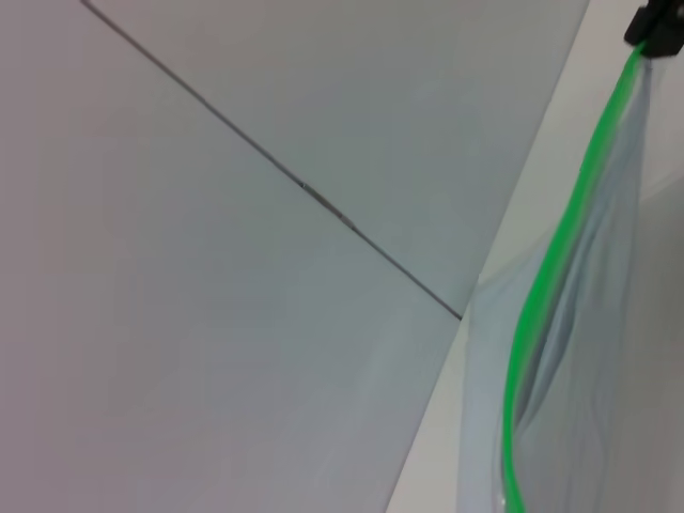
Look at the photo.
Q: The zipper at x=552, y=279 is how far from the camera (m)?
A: Roughly 0.456 meters
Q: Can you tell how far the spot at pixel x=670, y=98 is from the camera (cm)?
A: Roughly 48.7 centimeters
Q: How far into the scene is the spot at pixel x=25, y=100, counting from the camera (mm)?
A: Roughly 337 millimeters
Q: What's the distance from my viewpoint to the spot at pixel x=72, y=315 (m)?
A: Roughly 0.339 meters
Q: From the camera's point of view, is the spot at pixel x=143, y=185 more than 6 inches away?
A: Yes
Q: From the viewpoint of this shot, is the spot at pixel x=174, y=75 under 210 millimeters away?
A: No
